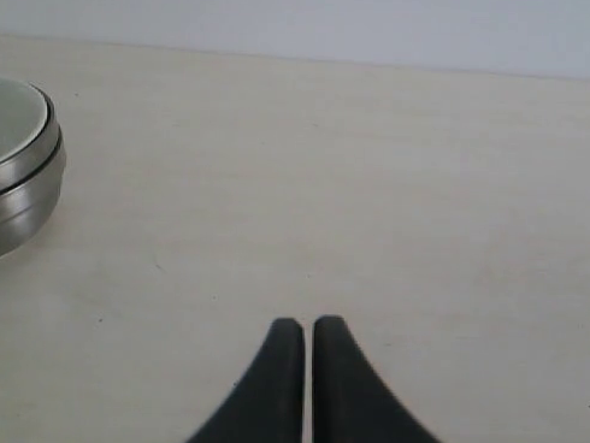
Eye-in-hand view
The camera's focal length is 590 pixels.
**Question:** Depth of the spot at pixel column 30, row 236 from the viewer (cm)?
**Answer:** 37.8 cm

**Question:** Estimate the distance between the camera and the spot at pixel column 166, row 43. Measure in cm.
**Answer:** 66.7 cm

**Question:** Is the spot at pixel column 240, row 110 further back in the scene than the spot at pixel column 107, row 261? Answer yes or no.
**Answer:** yes

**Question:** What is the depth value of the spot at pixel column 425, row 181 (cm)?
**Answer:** 47.8 cm

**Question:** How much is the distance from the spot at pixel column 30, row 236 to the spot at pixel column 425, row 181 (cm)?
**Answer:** 29.1 cm

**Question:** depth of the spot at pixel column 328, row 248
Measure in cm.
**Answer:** 40.7 cm

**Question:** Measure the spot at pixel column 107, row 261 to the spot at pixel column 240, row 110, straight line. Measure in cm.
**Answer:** 22.8 cm

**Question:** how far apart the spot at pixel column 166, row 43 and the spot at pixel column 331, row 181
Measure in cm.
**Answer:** 31.0 cm

